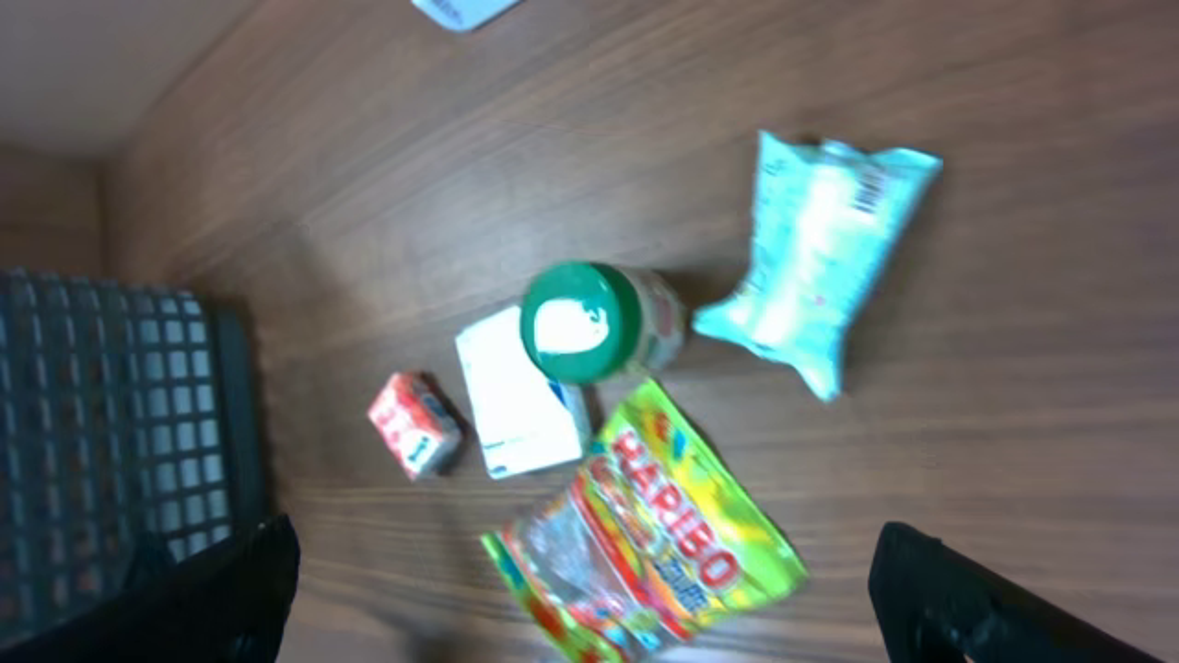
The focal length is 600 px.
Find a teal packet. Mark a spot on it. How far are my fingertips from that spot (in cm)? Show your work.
Where the fingertips would meet: pixel (582, 548), depth: about 9.5 cm
Teal packet: pixel (837, 194), depth: about 28.9 cm
Ahead = object depth - fingertip depth = 28.9 - 9.5 = 19.4 cm
Right of the fingertips: about 12.3 cm
Down from the fingertips: about -10.0 cm
Total distance = sqrt(ahead^2 + right^2 + down^2) = sqrt(19.4^2 + 12.3^2 + (-10.0)^2) = 25.1 cm
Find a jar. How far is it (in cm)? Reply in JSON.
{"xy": [599, 312], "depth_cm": 30.4}
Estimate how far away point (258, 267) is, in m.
0.643
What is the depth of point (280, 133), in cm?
61.7
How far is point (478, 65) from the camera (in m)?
0.464
